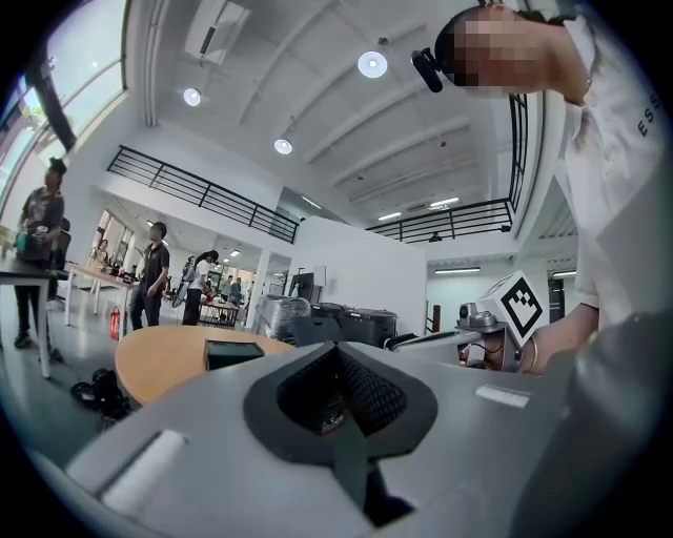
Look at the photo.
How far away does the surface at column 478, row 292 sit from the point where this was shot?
Roughly 3.17 meters
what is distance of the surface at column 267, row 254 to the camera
Roughly 4.46 meters
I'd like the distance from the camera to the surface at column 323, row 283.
Roughly 3.01 meters
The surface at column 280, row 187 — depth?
Roughly 4.94 meters
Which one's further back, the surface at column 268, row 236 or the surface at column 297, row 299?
The surface at column 268, row 236
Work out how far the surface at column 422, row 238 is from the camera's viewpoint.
Roughly 4.31 meters
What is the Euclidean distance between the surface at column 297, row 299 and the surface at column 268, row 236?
Roughly 3.44 meters
